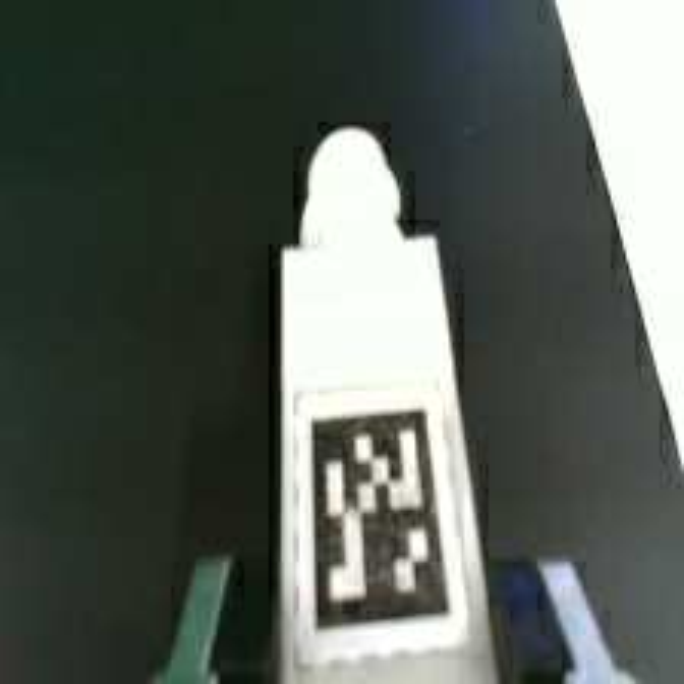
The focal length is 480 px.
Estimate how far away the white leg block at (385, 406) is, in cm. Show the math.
Physical span ≈ 3.0 cm
Opposite edges: (282, 406), (459, 406)
Span in pixels = 459 − 282 = 177 px
Distance = focal length × physical span / span in pixels = 480 × 3.0 / 177 = 8.1 cm
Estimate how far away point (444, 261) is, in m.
0.135
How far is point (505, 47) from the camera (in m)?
0.171
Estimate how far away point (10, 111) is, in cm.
14.5
